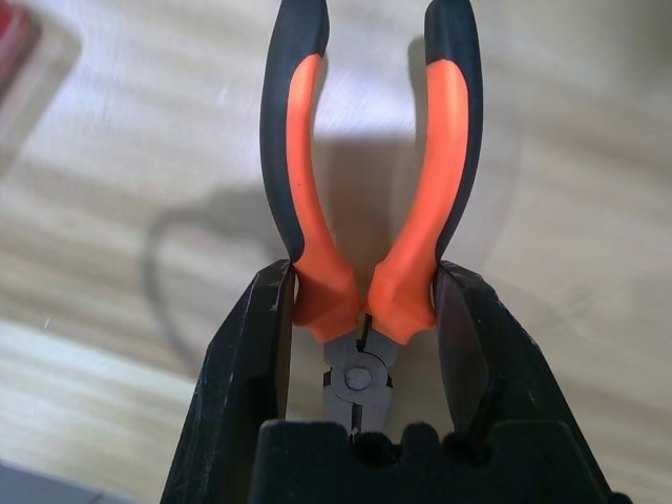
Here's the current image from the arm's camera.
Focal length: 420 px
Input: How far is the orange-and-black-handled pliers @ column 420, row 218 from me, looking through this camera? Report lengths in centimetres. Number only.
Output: 10.8
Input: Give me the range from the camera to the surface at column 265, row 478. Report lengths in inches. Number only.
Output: 2.2
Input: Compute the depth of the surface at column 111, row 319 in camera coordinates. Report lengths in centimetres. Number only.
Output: 14.3
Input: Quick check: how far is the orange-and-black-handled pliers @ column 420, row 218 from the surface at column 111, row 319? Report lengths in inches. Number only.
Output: 4.3
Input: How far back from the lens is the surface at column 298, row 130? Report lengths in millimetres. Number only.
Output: 98
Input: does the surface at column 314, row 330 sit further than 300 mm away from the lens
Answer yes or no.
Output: no
